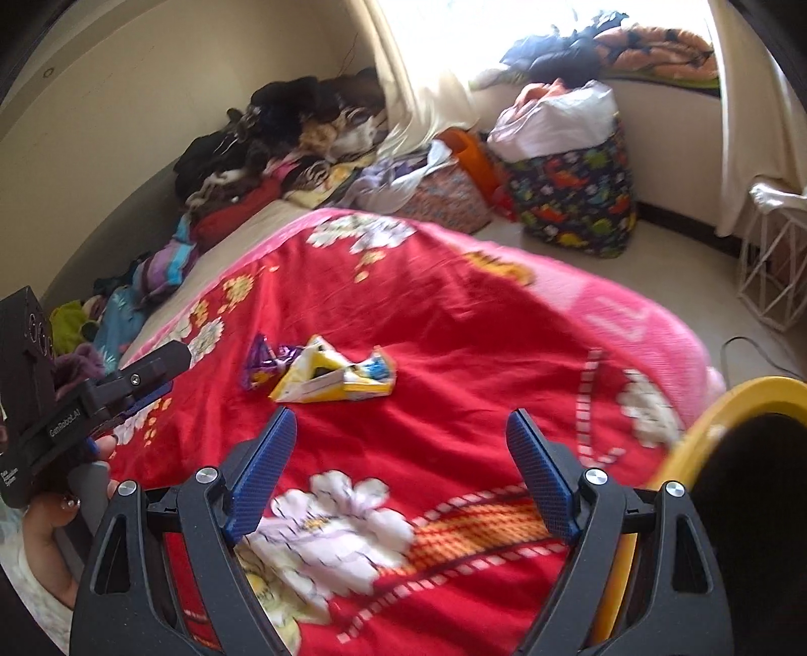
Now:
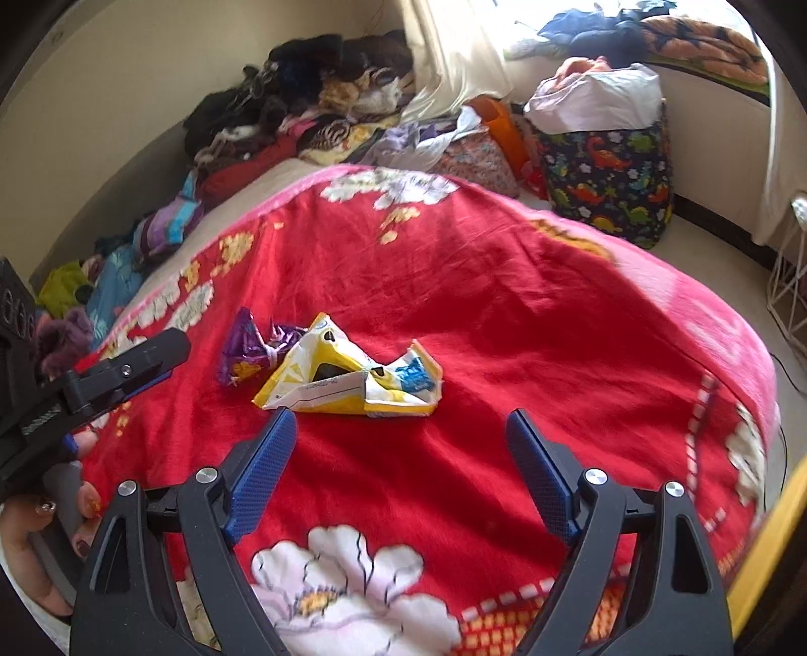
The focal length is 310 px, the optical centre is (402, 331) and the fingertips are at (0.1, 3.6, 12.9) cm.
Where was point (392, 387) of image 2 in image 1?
[362, 376]
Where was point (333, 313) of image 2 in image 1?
[323, 334]
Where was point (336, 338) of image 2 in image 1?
[326, 349]
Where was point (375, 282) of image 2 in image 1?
[351, 311]
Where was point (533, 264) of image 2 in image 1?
[462, 288]
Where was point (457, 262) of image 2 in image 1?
[408, 292]
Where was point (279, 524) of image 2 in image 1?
[290, 478]
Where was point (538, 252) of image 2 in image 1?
[467, 278]
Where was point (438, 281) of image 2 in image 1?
[395, 307]
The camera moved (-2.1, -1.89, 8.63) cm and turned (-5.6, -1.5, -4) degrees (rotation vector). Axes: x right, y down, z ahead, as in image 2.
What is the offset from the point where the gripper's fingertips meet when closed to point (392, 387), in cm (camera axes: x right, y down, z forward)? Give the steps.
Match in image 1: (362, 376)
Lens distortion: small
Without the rotation = (362, 376) rotated by (5.6, 1.5, 4) degrees = (369, 343)
Parallax in y = 343 − 387 = -44 px
Pixels from centre = 343 − 331 = 12 px
Depth = (focal length × move down − pixels from centre × move ahead) ÷ parallax = (310 × (-1.89) − 12 × 8.63) ÷ (-44) = (-585.9 − 103.56) ÷ (-44) = -689.46 ÷ (-44) = 15.7 cm
Right of the camera = (x − centre x) × depth ÷ focal length = (392 − 402) × 15.7 ÷ 310 = -0.5 cm
Down from the camera = (y − centre y) × depth ÷ focal length = (387 − 331) × 15.7 ÷ 310 = 2.8 cm
From the fingertips = (right, down, depth) − fingertips = (-0.5, 2.8, 15.7) − (0.1, 3.6, 12.9) = (-0.6, -0.8, 2.8) cm
Would closing now pinch that exact spot? no
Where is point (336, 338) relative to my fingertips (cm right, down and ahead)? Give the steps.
Match in image 1: (326, 349)
Lens distortion: small
Without the rotation = (326, 349) rotated by (5.6, 1.5, 4) degrees = (335, 314)
Parallax in y = 314 − 338 = -24 px
Pixels from centre = 314 − 331 = -17 px
Depth = (focal length × move down − pixels from centre × move ahead) ÷ parallax = (310 × (-1.89) − (-17) × 8.63) ÷ (-24) = (-585.9 − (-146.71)) ÷ (-24) = -439.19 ÷ (-24) = 18.3 cm
Right of the camera = (x − centre x) × depth ÷ focal length = (336 − 402) × 18.3 ÷ 310 = -3.9 cm
Down from the camera = (y − centre y) × depth ÷ focal length = (338 − 331) × 18.3 ÷ 310 = 0.4 cm
From the fingertips = (right, down, depth) − fingertips = (-3.9, 0.4, 18.3) − (0.1, 3.6, 12.9) = (-4.0, -3.2, 5.4) cm
Would closing now pinch that exact spot? no
